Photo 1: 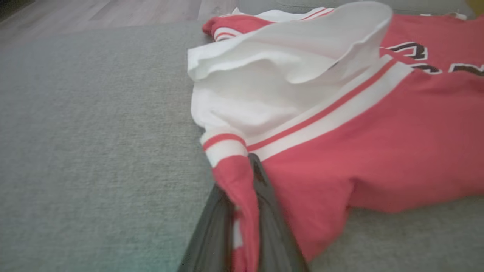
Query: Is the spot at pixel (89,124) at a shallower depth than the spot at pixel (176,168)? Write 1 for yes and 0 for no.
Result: 0
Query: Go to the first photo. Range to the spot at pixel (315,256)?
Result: Approx. 3.0 inches.
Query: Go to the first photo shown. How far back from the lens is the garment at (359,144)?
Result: Approx. 3.5 inches.
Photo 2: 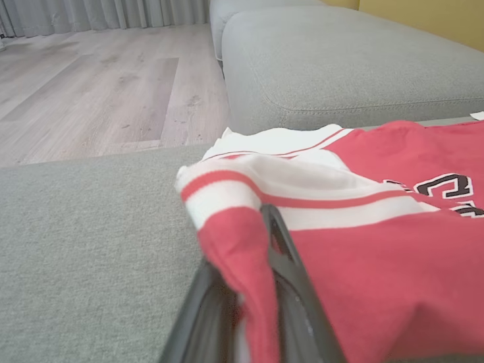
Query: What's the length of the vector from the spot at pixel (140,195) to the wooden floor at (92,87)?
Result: Approx. 65.8 inches.
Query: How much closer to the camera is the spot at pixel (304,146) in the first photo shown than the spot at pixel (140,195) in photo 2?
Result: 6.3 inches.
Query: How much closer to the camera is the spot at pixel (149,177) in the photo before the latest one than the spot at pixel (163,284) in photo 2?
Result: 3.2 inches.
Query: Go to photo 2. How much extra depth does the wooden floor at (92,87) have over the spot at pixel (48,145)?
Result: Approx. 20.4 inches.
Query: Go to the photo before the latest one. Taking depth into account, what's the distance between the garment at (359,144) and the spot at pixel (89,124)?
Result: Approx. 6.3 inches.
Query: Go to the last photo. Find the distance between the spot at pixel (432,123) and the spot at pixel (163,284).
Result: Approx. 13.6 inches.
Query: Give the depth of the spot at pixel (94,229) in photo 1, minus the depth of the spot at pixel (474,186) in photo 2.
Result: -5.4 inches.
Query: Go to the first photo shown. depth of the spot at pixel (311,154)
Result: Approx. 3.6 inches.
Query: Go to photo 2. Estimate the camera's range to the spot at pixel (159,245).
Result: Approx. 8.0 inches.
